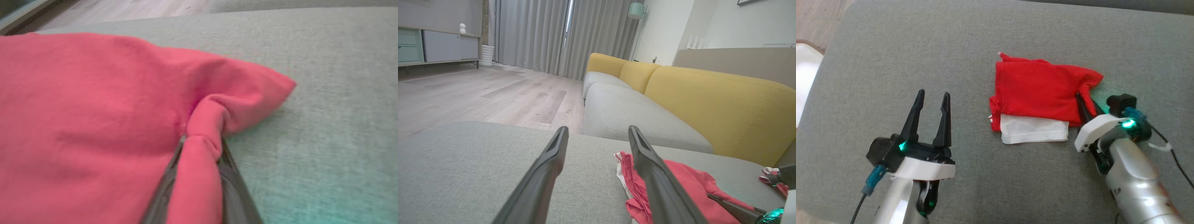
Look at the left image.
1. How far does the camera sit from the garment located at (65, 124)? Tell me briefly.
0.098 metres or so.
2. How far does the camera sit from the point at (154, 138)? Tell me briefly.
0.098 metres or so.
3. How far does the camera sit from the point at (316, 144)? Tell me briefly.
0.088 metres or so.
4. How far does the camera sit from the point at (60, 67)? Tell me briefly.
0.115 metres or so.
